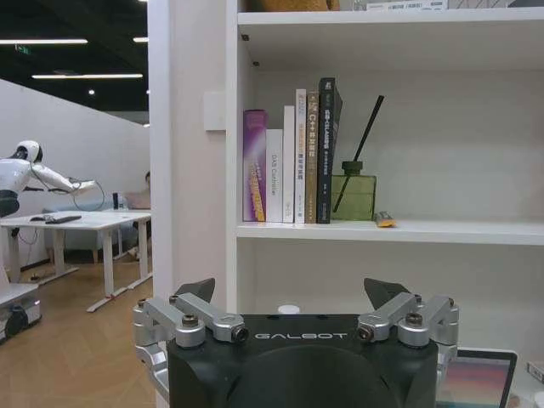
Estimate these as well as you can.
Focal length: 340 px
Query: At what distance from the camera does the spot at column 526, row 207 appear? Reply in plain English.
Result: From the viewpoint of this photo, the spot at column 526, row 207 is 0.754 metres away.
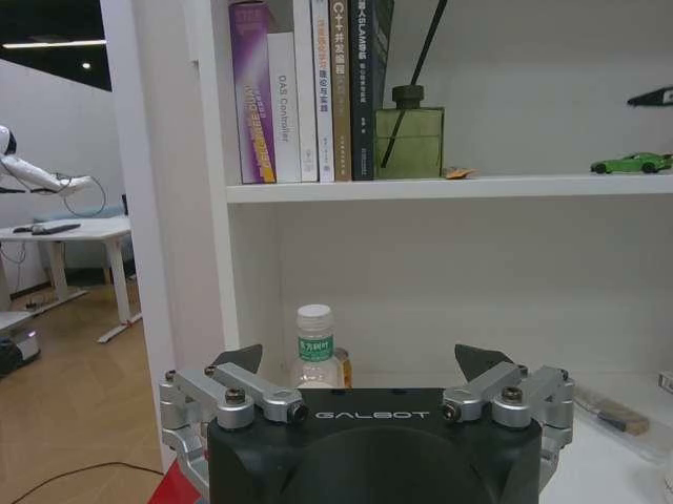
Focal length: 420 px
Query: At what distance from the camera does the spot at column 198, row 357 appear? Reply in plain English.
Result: From the viewpoint of this photo, the spot at column 198, row 357 is 0.778 metres away.
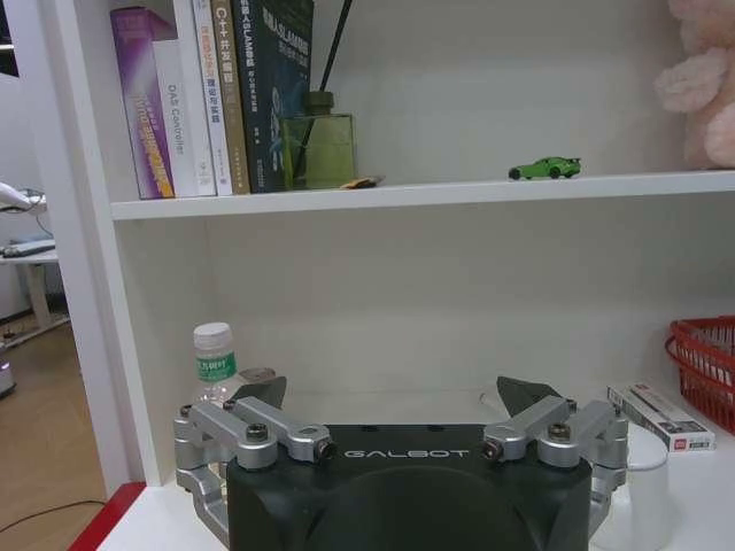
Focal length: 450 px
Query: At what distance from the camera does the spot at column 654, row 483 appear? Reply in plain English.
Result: From the viewpoint of this photo, the spot at column 654, row 483 is 0.406 metres away.
